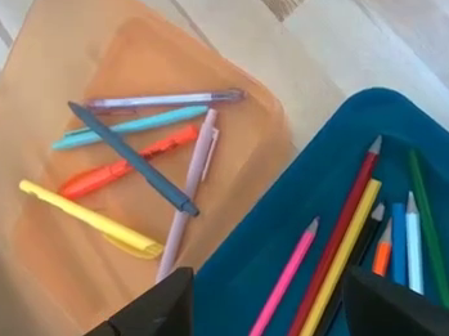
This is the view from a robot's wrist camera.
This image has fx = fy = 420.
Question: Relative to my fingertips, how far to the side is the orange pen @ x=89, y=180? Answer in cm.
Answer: left: 12.1 cm

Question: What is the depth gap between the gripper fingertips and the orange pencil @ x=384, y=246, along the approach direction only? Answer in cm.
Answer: 12.6 cm

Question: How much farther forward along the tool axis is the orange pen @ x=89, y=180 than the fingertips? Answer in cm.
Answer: 22.4 cm

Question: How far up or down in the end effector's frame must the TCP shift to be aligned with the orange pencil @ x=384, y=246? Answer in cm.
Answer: down: 5.0 cm

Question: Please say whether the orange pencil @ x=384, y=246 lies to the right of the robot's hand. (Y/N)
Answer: Y

